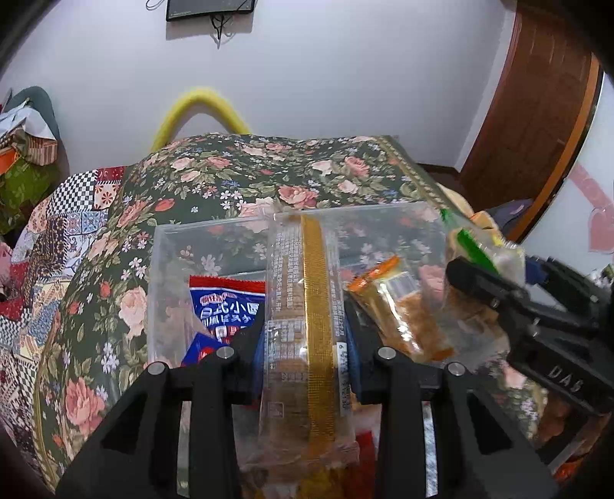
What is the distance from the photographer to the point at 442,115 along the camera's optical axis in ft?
4.521

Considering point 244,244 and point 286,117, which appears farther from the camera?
point 286,117

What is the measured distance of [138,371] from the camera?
0.479 feet

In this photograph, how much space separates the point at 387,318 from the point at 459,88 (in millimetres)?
1948

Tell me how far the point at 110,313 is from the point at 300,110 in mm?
1298

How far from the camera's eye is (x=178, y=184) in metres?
0.297

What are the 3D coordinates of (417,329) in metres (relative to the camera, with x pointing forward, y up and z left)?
(0.160, -0.063, -0.084)

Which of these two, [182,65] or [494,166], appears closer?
[182,65]

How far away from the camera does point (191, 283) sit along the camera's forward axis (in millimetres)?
155

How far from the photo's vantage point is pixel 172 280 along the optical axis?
14.9 centimetres

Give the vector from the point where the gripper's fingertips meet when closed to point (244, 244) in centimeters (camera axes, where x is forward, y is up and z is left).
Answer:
(6.0, 3.8, 5.3)

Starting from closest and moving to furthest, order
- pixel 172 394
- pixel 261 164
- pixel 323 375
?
1. pixel 172 394
2. pixel 323 375
3. pixel 261 164

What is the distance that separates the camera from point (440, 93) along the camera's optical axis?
1216 mm

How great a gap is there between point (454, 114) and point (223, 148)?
1.854m

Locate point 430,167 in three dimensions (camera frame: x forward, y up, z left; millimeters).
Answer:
(1788, 701, -1075)

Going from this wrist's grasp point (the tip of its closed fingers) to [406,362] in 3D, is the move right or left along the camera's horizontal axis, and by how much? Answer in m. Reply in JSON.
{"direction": "right", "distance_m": 0.034}

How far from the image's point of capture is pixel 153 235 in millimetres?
232

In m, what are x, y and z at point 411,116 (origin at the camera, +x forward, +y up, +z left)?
(1.350, 0.918, -0.722)

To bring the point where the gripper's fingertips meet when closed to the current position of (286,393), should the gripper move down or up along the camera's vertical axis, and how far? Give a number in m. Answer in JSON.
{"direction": "down", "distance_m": 0.021}

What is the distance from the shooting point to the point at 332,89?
3.588ft

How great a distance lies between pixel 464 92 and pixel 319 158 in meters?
1.732

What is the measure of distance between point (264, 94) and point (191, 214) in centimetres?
107.4

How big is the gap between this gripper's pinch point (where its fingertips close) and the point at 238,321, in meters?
0.050

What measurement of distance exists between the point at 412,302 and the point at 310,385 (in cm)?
12.4

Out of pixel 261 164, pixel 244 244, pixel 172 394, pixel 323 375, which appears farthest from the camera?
pixel 261 164

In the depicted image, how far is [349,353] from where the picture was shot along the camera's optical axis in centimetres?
8.4

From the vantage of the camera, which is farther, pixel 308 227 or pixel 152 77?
pixel 152 77
